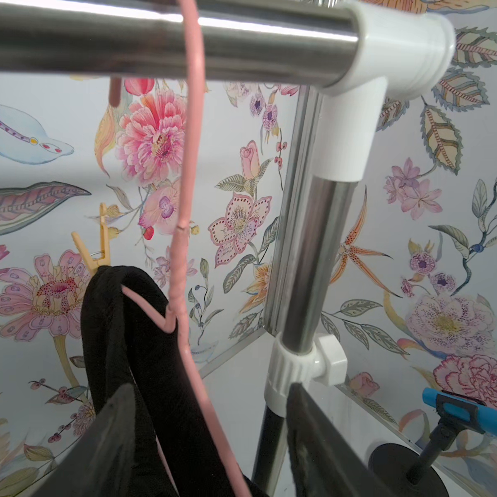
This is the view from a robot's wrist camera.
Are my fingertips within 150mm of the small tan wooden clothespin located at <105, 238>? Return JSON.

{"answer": false}

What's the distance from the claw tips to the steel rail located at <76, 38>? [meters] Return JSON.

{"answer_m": 0.105}

